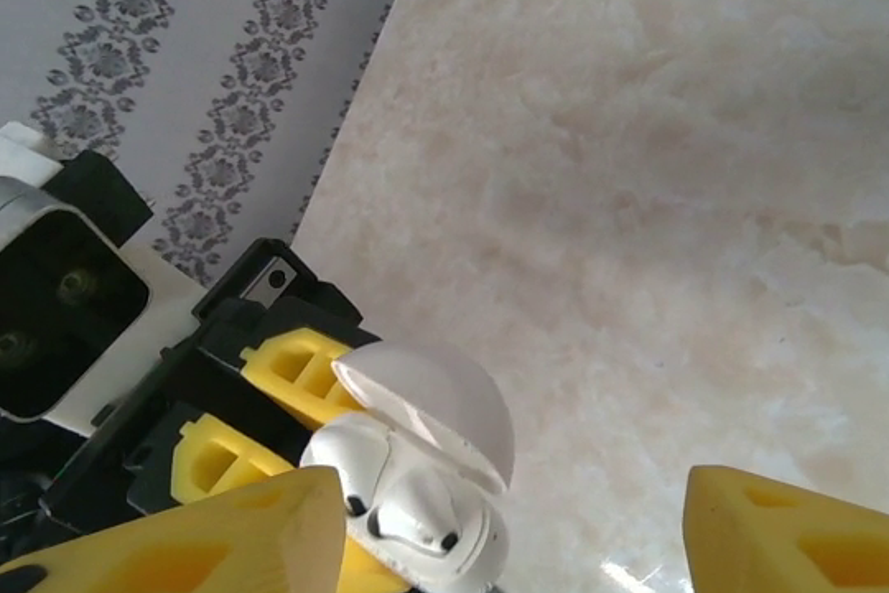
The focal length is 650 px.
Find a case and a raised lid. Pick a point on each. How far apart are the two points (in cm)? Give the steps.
Case: pixel (461, 550), depth ≈ 12.0 cm
Raised lid: pixel (430, 410), depth ≈ 12.0 cm
Difference across the image ≈ 2.7 cm
Depth difference = 12.0 - 12.0 = 0.0 cm
Distance = √(difference across the image² + depth difference²) = √(2.7² + 0.0²) = 2.7 cm
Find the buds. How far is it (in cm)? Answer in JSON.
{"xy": [404, 508], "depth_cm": 12.1}
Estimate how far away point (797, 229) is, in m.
0.353
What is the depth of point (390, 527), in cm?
12.2
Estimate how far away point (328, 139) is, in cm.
74.8
